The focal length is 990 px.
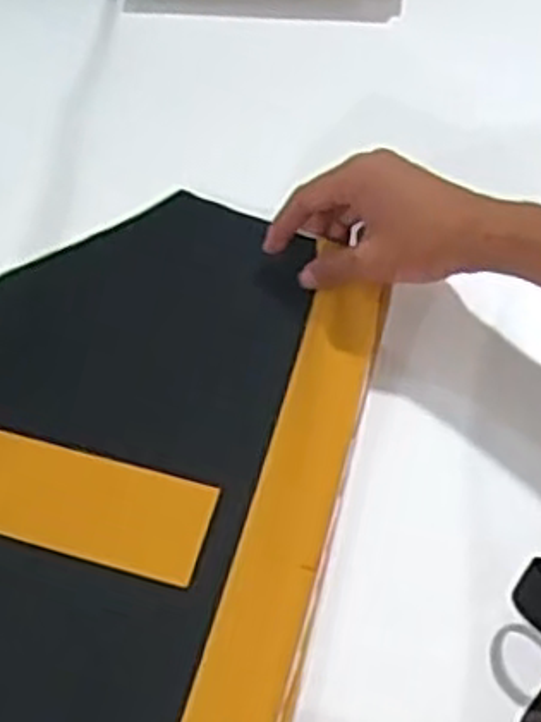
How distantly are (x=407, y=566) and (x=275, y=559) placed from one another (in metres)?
0.071

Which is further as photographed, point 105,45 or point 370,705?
point 105,45

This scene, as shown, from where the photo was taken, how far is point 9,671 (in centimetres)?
54.8

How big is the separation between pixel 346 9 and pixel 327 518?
40.8cm

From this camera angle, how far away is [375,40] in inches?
29.54

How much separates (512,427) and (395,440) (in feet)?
0.407

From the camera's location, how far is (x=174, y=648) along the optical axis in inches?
21.53

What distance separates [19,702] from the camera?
542mm

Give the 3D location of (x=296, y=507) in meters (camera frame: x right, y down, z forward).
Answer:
(0.015, 0.079, 0.568)

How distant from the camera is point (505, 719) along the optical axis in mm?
521

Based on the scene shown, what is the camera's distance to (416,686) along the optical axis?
1.737ft

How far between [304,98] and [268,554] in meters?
0.383

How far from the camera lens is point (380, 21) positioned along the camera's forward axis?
749 mm

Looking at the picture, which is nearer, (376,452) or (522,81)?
(376,452)

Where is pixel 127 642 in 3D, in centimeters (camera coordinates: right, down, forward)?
(-7.2, 14.2, 55.0)

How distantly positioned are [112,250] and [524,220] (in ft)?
0.909

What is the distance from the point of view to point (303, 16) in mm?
758

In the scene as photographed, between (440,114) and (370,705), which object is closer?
(370,705)

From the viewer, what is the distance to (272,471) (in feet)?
1.886

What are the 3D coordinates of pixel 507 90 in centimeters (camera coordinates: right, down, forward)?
(18.0, -20.5, 72.2)

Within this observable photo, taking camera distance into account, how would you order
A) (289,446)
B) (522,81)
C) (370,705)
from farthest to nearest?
1. (522,81)
2. (289,446)
3. (370,705)

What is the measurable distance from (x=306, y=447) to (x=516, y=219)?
17.6cm

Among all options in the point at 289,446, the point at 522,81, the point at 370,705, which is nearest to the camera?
the point at 370,705
